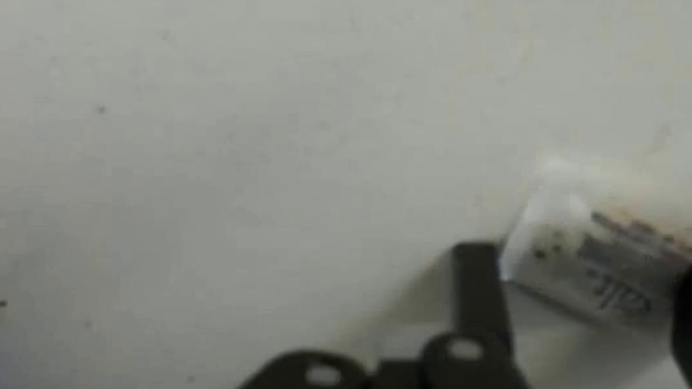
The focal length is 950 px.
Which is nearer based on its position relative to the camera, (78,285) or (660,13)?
(660,13)

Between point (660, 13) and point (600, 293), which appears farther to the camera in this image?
point (600, 293)

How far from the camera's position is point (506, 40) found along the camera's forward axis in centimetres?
14.4

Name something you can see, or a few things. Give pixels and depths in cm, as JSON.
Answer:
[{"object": "trash", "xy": [597, 251], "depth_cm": 16.4}]

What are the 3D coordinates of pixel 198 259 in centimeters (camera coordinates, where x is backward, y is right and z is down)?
(-17.1, -2.6, 1.2)

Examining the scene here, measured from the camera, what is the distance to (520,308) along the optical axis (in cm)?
17.3

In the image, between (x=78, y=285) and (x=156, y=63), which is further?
(x=78, y=285)

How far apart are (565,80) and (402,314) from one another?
0.179 ft

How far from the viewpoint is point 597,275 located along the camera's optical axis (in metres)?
0.167

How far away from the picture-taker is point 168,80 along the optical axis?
0.151 m

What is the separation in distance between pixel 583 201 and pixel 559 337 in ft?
0.103

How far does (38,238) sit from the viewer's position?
0.559 ft

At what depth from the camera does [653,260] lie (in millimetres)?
164

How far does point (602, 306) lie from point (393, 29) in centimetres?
6.6

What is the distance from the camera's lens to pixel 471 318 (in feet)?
0.458

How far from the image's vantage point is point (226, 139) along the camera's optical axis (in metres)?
0.156

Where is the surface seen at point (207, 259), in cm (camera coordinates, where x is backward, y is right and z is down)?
(-17.1, -2.4, 1.2)

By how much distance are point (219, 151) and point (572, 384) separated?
82mm
